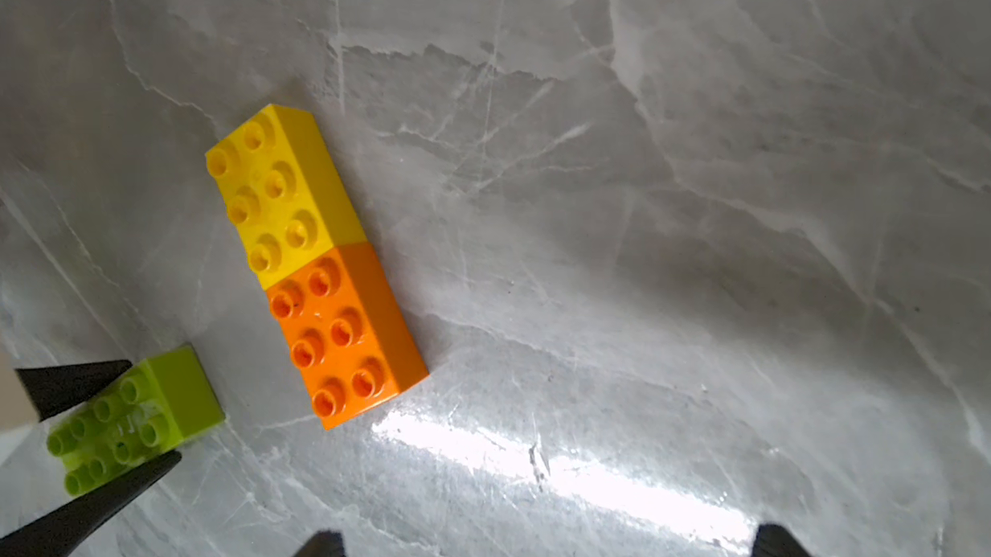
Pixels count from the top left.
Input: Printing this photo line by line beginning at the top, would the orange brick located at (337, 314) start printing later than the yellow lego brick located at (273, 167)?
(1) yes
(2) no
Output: 1
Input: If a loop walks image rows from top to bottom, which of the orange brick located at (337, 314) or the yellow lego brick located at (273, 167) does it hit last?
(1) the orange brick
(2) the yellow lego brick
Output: 1
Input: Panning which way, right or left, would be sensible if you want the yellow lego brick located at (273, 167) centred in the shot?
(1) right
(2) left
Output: 2
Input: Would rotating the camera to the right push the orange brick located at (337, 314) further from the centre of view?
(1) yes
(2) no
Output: 1
